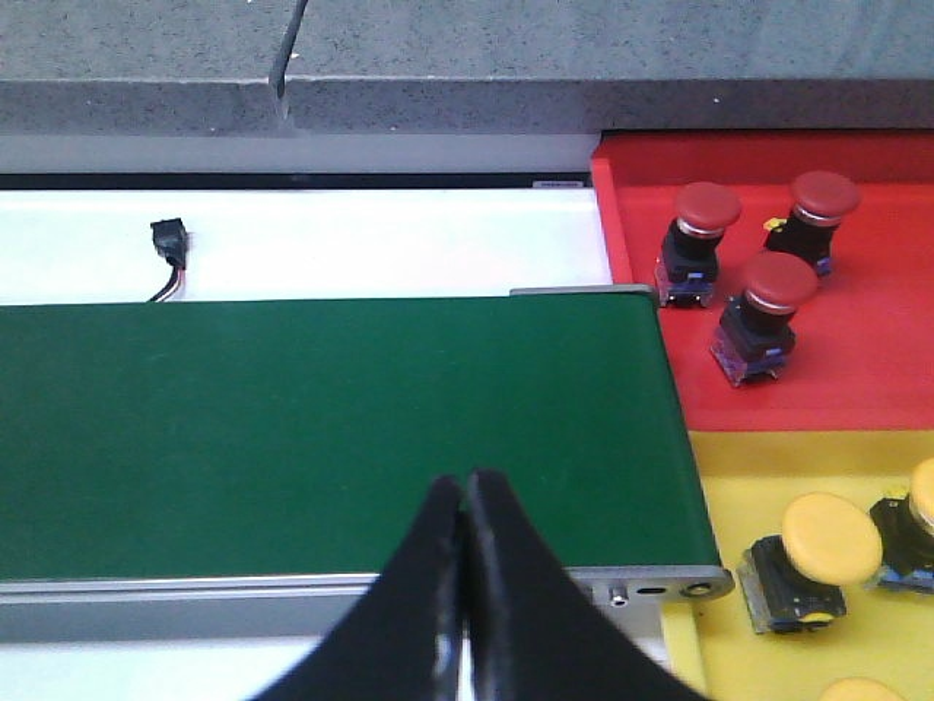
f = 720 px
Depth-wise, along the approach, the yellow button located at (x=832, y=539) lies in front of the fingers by 14.1 cm.
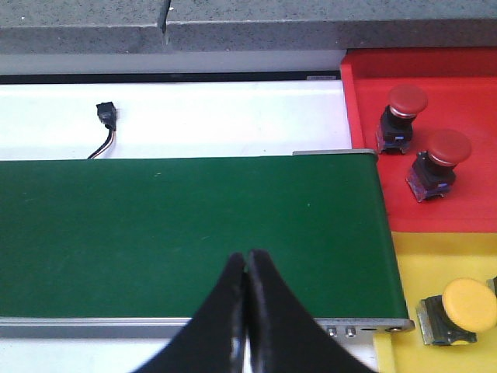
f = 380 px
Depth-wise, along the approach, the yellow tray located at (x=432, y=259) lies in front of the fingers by 22.2 cm.
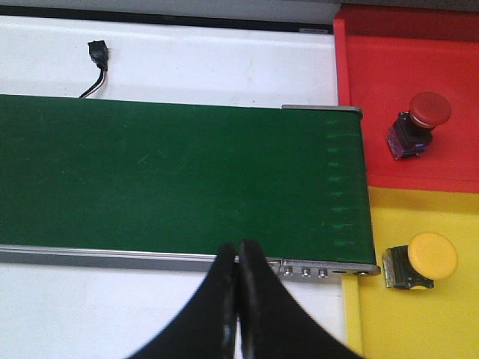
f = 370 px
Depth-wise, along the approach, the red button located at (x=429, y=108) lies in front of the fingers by 25.7 cm.
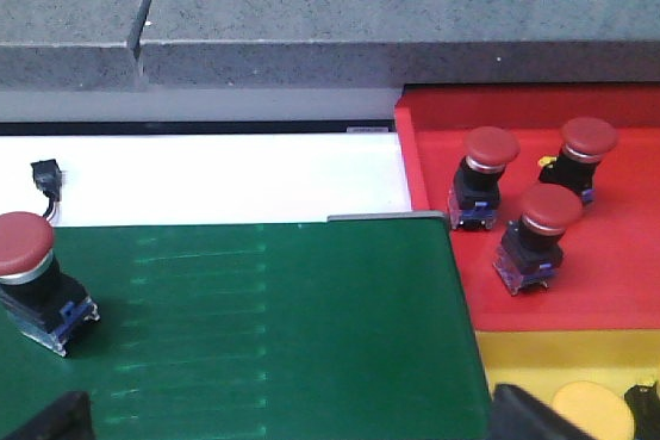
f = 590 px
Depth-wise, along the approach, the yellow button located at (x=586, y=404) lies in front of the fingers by 15.0 cm.
